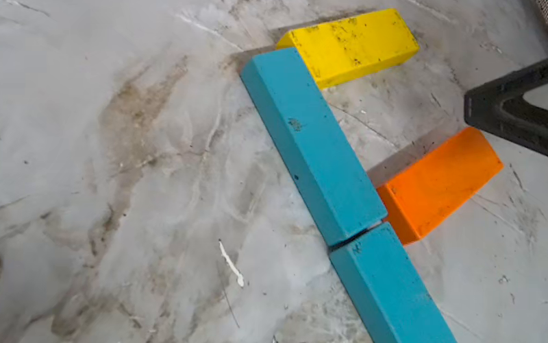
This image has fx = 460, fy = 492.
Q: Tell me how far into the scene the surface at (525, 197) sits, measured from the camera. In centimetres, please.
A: about 30.2 centimetres
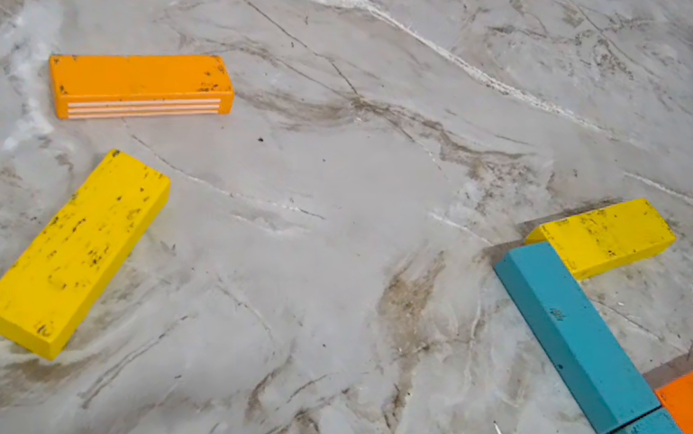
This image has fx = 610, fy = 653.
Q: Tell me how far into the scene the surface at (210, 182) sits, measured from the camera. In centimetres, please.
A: about 28.7 centimetres
